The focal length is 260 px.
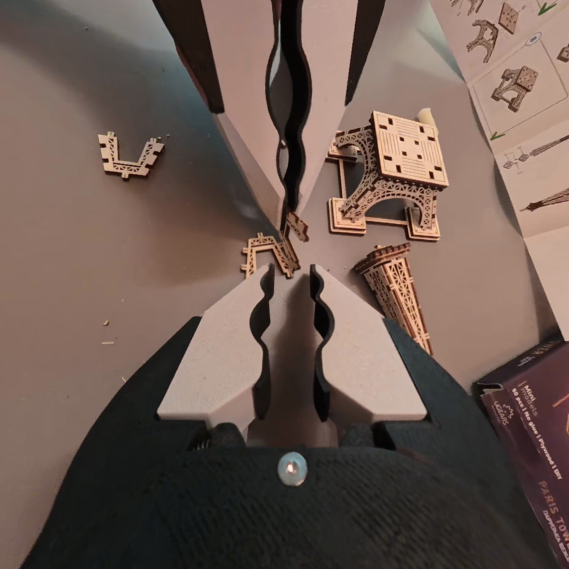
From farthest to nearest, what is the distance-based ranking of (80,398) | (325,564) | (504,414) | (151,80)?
1. (151,80)
2. (504,414)
3. (80,398)
4. (325,564)

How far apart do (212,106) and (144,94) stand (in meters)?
0.115

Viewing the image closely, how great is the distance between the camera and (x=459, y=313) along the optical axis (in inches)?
6.81

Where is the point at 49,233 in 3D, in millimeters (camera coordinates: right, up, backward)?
(-122, 27, -139)

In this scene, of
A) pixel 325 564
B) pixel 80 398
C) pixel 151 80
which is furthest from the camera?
pixel 151 80

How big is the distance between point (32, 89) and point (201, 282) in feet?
0.512

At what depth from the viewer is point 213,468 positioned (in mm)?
49

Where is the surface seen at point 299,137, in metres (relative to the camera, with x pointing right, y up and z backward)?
(0.007, 0.068, -0.120)

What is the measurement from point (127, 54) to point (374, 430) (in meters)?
0.261

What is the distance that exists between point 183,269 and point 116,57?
15.9 cm

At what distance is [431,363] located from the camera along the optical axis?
0.075m

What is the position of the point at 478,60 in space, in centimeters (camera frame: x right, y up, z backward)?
(18.3, 21.1, -24.1)

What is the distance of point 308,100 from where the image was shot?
113mm

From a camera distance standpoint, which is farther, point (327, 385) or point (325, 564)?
point (327, 385)

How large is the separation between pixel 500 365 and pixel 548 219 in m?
0.123

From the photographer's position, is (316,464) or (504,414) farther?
(504,414)

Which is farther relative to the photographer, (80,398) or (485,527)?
(80,398)

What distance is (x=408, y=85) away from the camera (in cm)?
23.5

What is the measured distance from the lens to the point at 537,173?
0.198 meters

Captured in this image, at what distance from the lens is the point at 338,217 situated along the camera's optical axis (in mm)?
170

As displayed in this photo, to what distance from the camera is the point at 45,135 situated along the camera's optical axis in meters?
0.154

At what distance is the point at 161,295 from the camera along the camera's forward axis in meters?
0.140

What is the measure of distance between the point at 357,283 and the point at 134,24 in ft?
0.797
